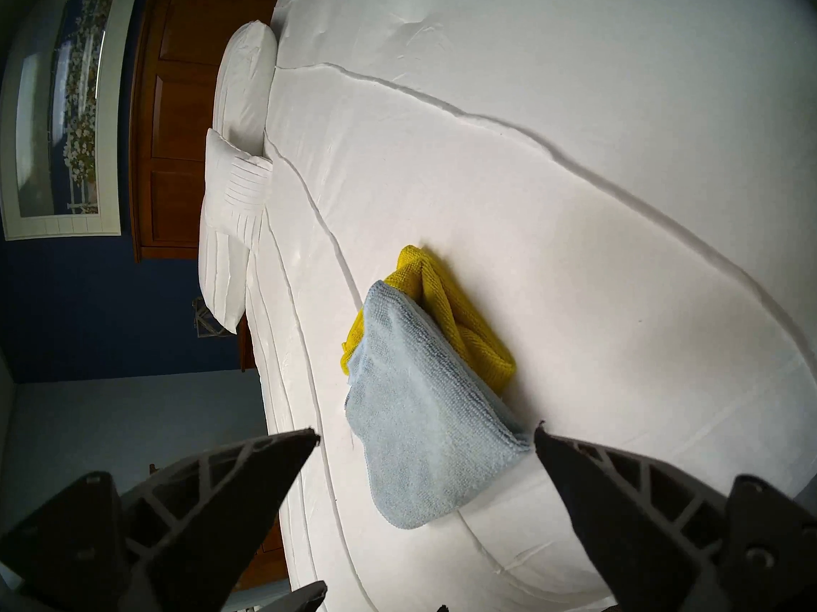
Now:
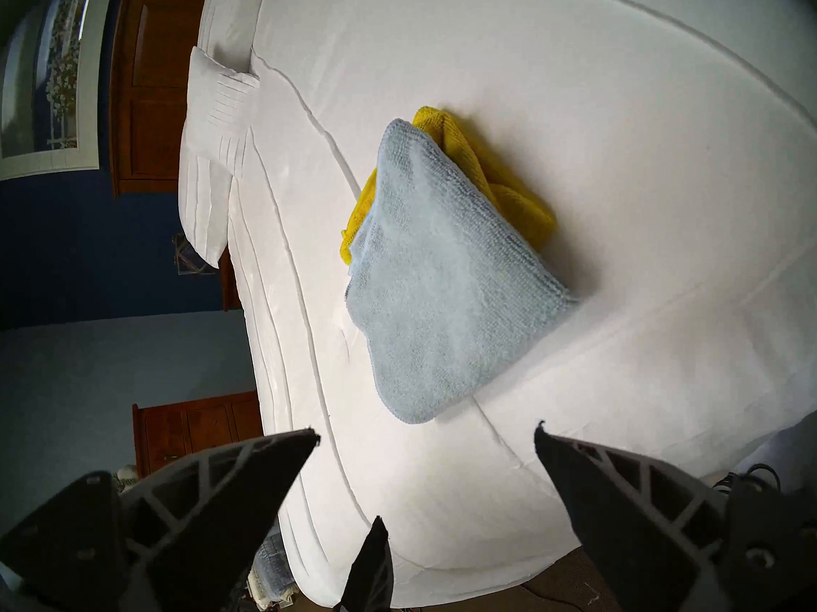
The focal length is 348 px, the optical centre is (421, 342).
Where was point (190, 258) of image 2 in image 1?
[209, 322]
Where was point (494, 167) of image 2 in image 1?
[463, 311]
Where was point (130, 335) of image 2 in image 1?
[149, 394]
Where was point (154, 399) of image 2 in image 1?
[170, 457]
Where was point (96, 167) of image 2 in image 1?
[117, 233]
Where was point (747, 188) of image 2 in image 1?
[678, 357]
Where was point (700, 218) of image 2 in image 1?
[635, 382]
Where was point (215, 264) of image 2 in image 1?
[233, 330]
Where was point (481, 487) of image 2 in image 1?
[469, 586]
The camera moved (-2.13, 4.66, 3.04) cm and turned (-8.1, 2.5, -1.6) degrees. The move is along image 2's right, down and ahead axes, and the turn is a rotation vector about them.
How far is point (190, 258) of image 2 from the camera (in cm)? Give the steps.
In image 1: (209, 322)
Lens distortion: too large to triangulate
Depth by eye ≈ 190.5 cm
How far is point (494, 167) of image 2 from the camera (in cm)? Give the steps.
In image 1: (463, 311)
Lens distortion: small
With the camera's turn undone = (463, 311) rotated by (8.1, -2.5, 1.6) degrees = (450, 262)
Parallax in y = 262 - 167 = 95 px
Pixels from centre = 262 - 342 = -80 px
Depth = (focal length × move down - pixels from centre × move ahead) / parallax = (348 × 4.66 - (-80) × 3.04) / 95 = (1621.68 - (-243.2)) / 95 = 1864.88 / 95 = 19.6 cm
